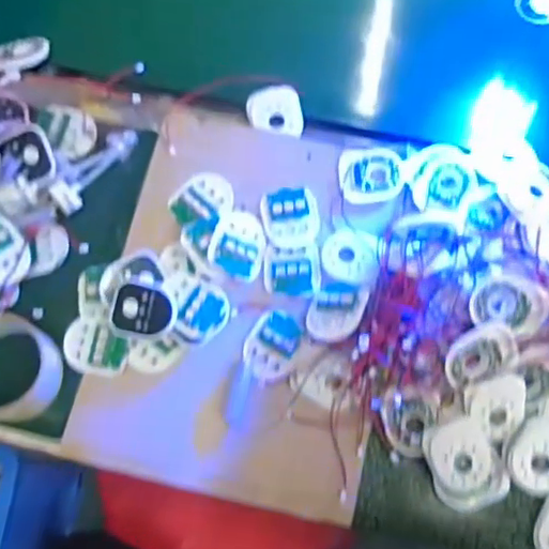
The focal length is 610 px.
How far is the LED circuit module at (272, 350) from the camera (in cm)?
51.2
